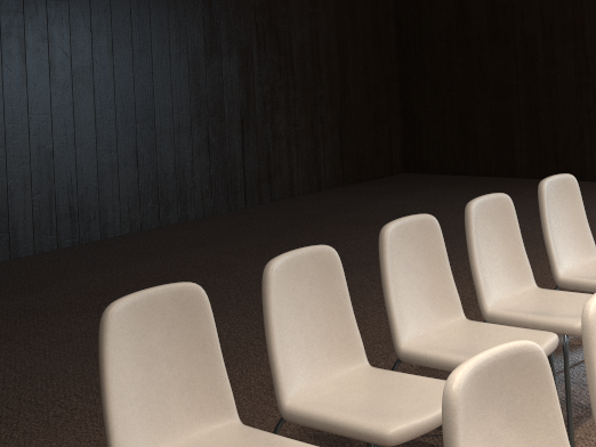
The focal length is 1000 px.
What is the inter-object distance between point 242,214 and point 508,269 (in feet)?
18.8

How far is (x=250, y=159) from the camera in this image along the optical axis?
10.3 m

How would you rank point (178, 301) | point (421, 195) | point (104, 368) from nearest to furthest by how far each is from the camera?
point (104, 368) → point (178, 301) → point (421, 195)

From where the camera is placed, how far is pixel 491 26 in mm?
10953

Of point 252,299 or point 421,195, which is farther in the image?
point 421,195

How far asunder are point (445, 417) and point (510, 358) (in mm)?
251

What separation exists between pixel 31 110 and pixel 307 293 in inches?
220

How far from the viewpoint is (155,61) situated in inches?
366

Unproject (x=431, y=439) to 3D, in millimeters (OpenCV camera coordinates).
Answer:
(529, 833, 4134)

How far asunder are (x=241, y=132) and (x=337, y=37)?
179cm

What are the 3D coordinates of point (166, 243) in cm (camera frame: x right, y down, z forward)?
(-109, 15, 867)

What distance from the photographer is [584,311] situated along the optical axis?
251 cm

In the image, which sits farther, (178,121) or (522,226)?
(178,121)

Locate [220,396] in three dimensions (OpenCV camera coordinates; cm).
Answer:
(-22, 49, 311)

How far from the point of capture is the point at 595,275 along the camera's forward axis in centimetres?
461

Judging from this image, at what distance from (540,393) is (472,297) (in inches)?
156

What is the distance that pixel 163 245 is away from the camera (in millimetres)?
8577

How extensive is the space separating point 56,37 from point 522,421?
7.04 m

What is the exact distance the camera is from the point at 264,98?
33.9ft

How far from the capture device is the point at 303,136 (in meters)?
10.8

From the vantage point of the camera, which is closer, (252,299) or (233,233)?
(252,299)

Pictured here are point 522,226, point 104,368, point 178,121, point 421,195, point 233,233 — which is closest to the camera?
point 104,368

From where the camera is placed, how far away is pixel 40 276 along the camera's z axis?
7723 mm
